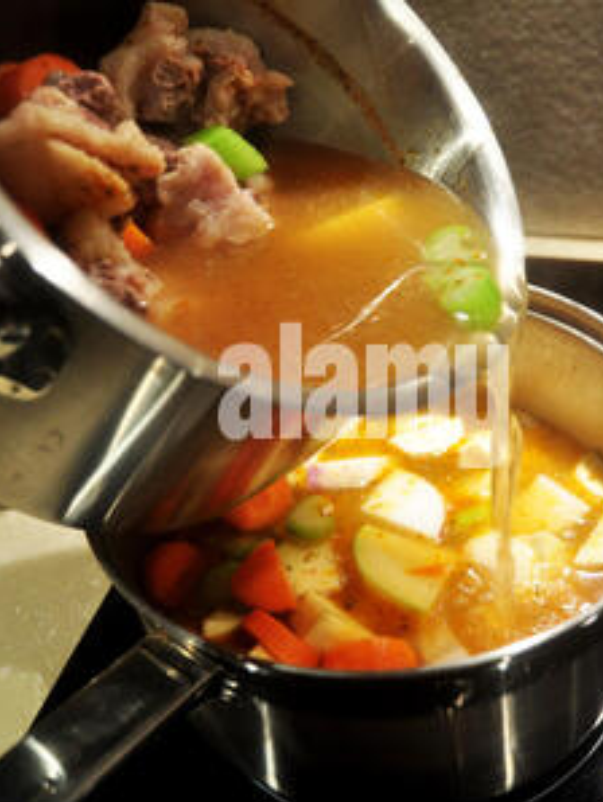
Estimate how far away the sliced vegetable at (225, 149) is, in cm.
30.5
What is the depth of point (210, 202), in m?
0.281
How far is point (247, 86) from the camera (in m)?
0.311
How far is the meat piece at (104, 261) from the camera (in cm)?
24.9
